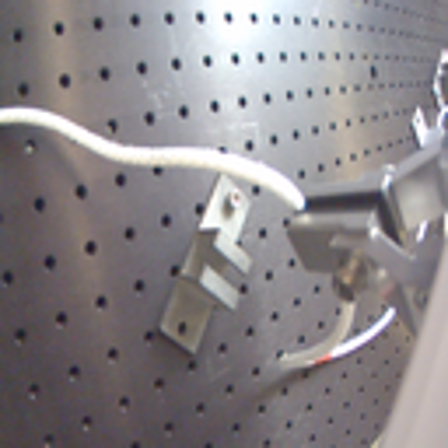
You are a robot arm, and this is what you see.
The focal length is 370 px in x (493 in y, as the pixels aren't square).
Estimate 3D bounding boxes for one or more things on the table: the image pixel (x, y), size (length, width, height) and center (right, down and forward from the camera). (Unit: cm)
silver metal bracket: [201, 288], [8.6, 3.2, 2.8], [-0.4, 2.0, 23.0] cm

